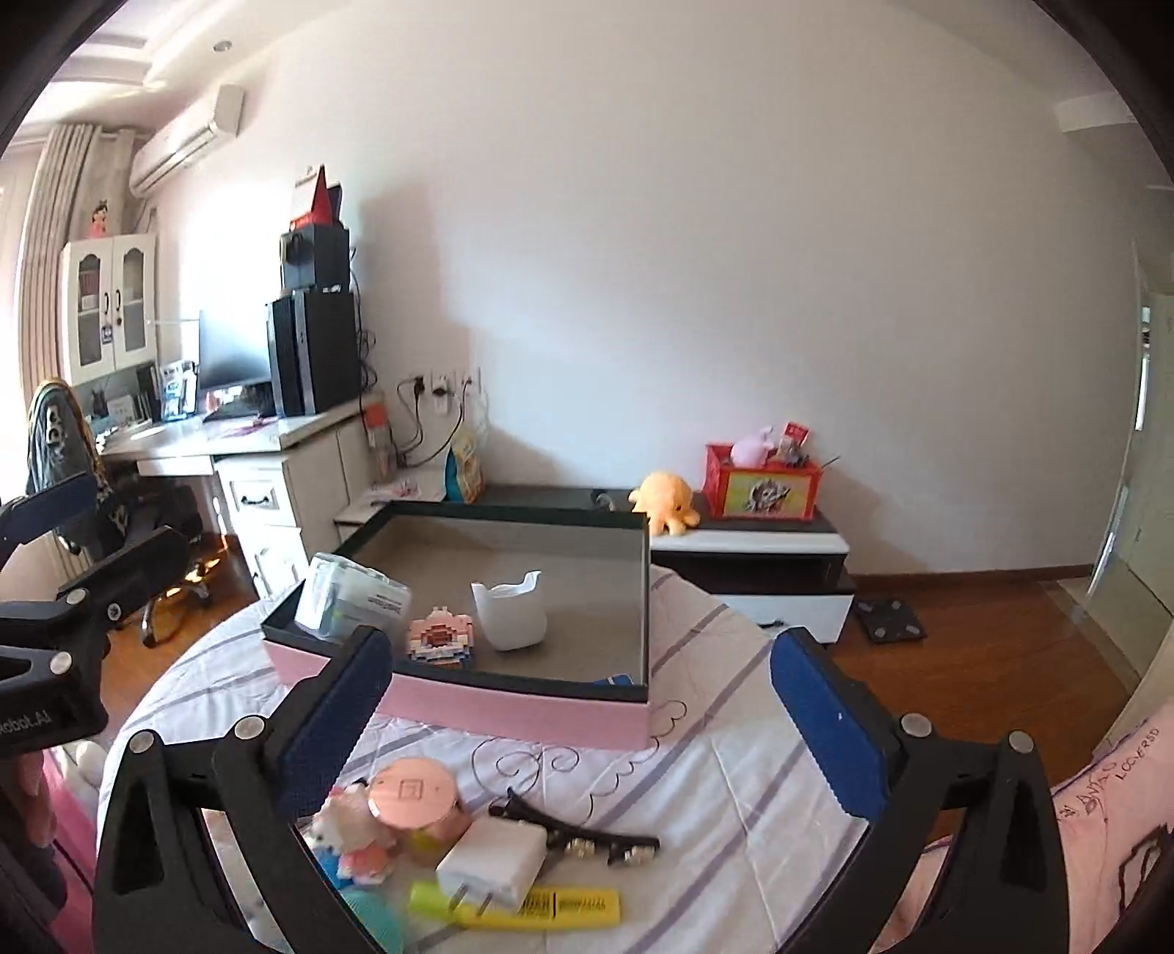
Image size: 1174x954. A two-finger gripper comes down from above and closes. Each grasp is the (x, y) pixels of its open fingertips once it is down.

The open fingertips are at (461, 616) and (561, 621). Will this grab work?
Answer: Yes

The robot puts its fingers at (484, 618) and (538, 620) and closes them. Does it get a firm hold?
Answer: No

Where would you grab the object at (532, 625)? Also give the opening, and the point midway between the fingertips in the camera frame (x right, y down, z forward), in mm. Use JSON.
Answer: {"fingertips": [[464, 618], [556, 609]], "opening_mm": 72, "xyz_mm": [-52, 86, 340]}

